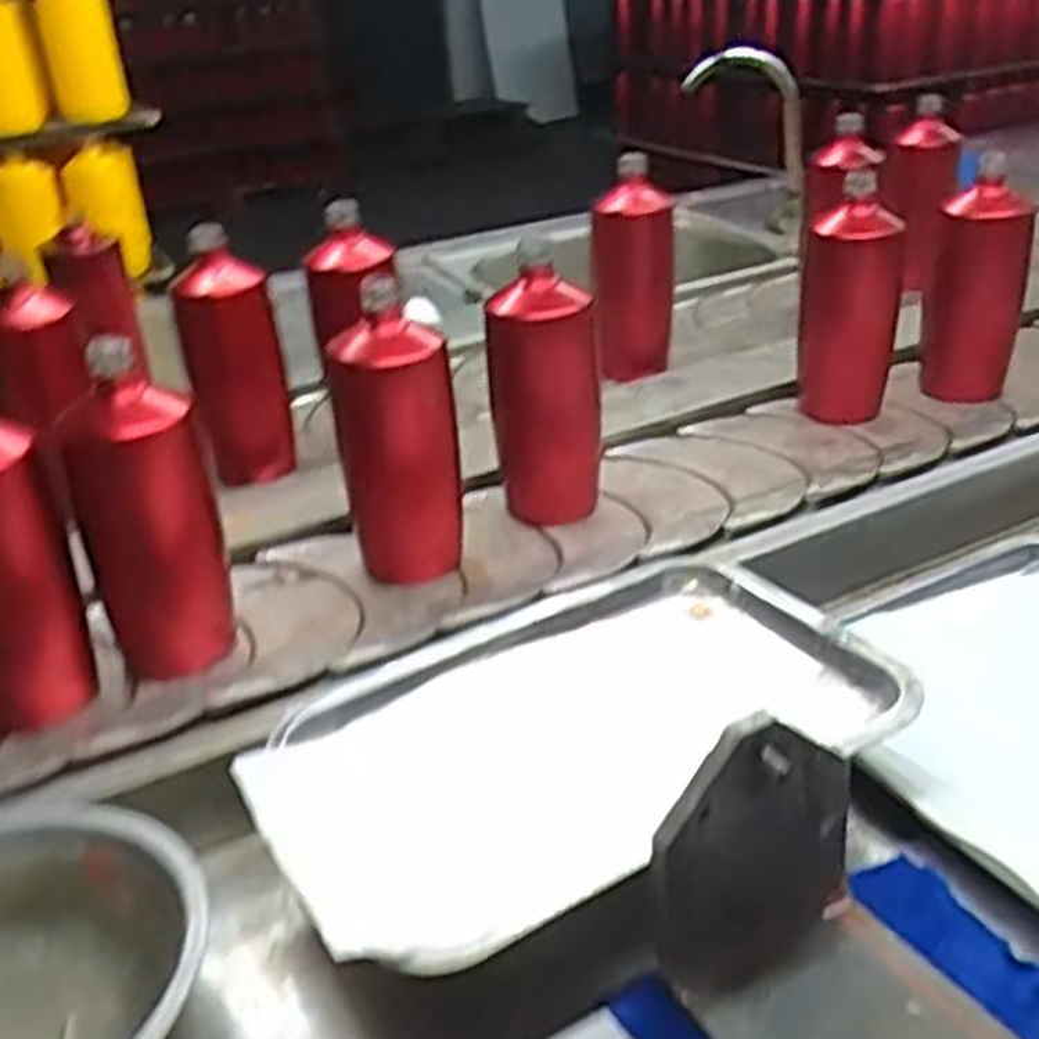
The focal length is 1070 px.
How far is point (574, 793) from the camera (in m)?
0.547
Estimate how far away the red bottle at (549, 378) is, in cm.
80.0
